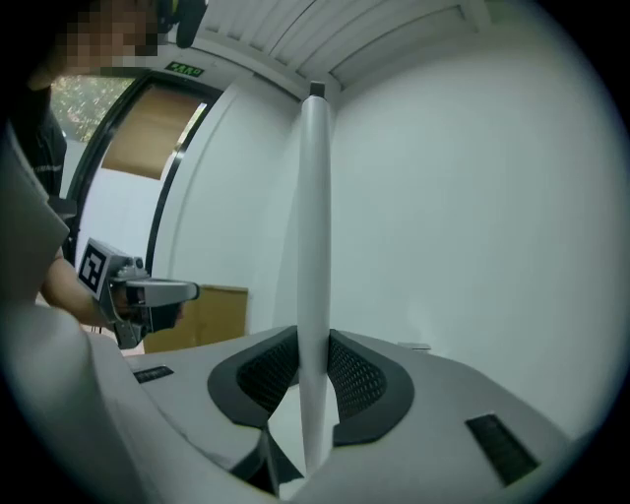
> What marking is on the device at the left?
It has a black-and-white square marker.
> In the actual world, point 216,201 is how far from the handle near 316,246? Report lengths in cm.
approx. 114.9 centimeters
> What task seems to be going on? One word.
Gripping
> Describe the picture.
A fisheye view shows black gripper fingers around a tall white pole in a white-walled room, with a person holding a handheld device on the left.
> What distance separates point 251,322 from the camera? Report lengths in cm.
approx. 89.4 centimeters
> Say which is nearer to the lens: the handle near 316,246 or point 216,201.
the handle near 316,246
